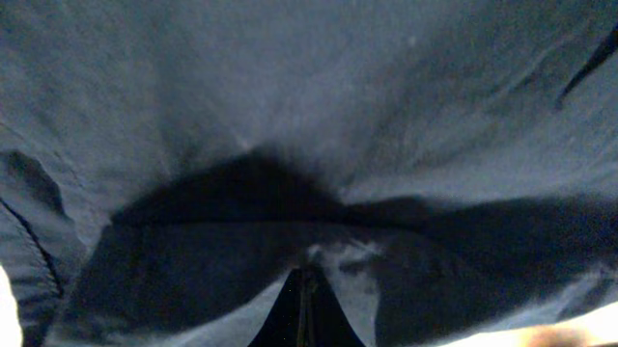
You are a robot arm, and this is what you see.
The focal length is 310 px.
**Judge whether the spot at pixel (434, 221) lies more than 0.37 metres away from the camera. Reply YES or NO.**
NO.

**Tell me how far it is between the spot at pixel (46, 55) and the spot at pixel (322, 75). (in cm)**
7.7 centimetres.

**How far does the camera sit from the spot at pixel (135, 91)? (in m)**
0.095 metres.

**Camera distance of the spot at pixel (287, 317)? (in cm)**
6.5 centimetres.

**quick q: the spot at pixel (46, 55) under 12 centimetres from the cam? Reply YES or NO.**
YES.

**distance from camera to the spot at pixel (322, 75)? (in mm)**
104 millimetres.

